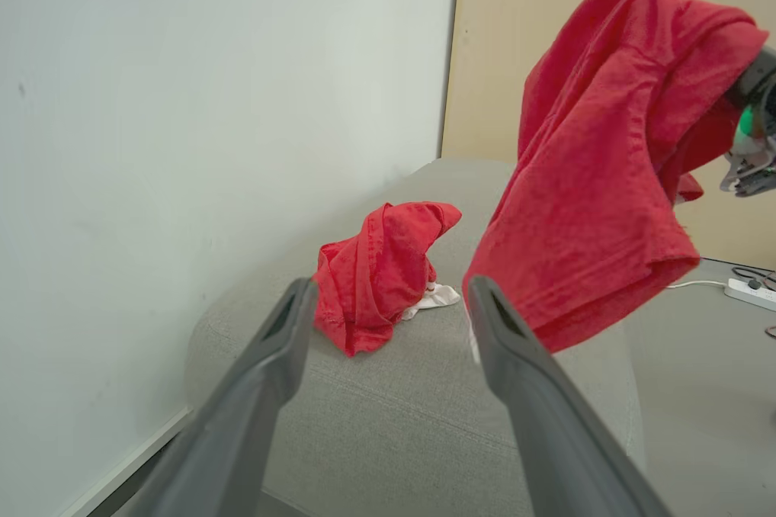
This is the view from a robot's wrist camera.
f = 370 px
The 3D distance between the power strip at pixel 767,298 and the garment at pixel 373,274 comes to 1429 millimeters.
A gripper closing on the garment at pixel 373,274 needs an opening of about 109 millimeters.
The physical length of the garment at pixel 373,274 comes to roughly 186 millimeters.
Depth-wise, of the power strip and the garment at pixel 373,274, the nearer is the garment.
